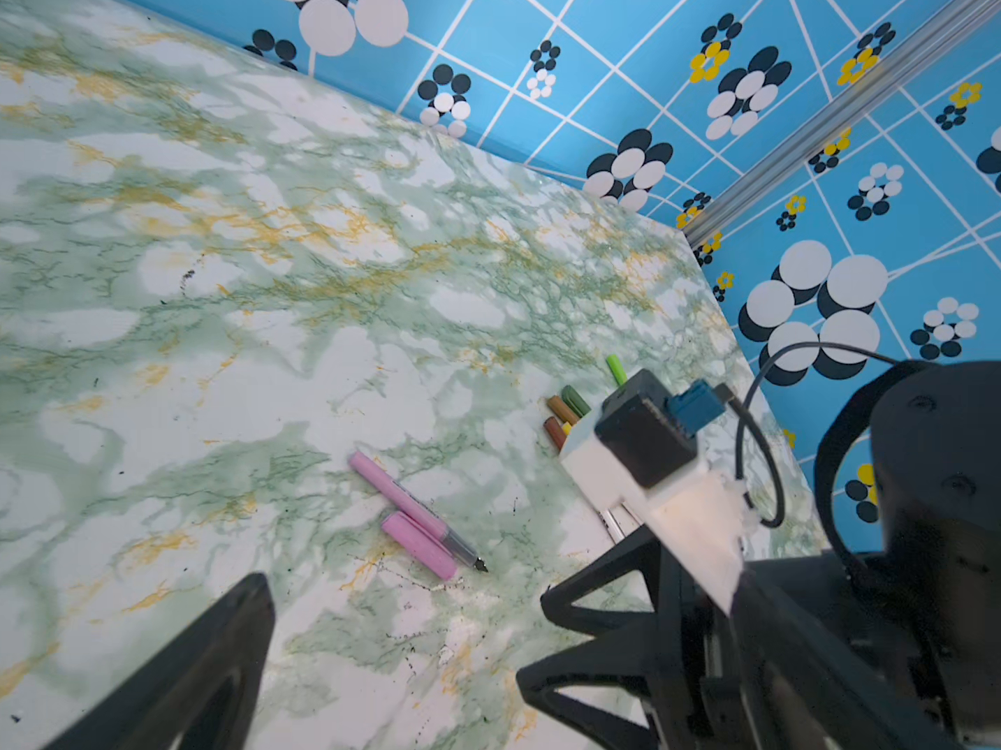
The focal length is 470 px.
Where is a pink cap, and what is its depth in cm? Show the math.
Pixel: (403, 529)
Endpoints: (388, 516), (455, 575)
Span in the image = √((455 - 388)² + (575 - 516)²) = 89 px
Actual span ≈ 5.8 cm
Distance from the camera = focal length · actual span / span in the image = 470 · 5.8 / 89 = 30.6 cm
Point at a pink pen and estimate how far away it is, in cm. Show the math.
Pixel: (361, 463)
Endpoints: (351, 455), (487, 571)
Span in the image = √((487 - 351)² + (571 - 455)²) = 179 px
Actual span ≈ 12.3 cm
Distance from the camera = focal length · actual span / span in the image = 470 · 12.3 / 179 = 32.3 cm
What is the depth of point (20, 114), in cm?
30.6
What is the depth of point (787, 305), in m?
0.796
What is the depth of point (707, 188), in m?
0.859
